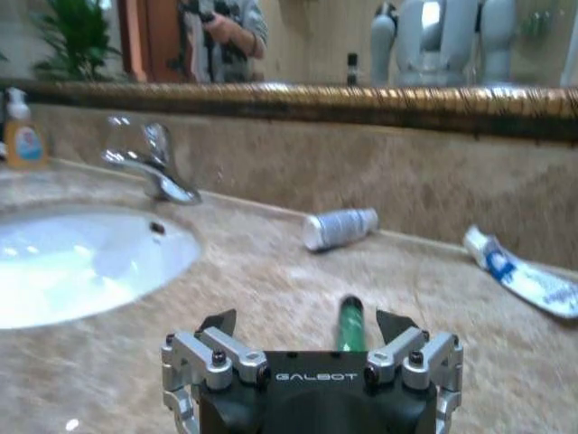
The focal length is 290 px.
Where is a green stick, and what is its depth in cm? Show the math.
Pixel: (349, 323)
Edge pixels: (338, 323), (364, 323)
Size in the image = 364 − 338 = 26 px
Actual size ≈ 2.4 cm
Depth = focal length × actual size / size in the image = 290 × 2.4 / 26 = 26.8 cm
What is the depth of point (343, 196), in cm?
52.5
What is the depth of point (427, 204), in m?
0.466
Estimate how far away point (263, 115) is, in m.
0.567
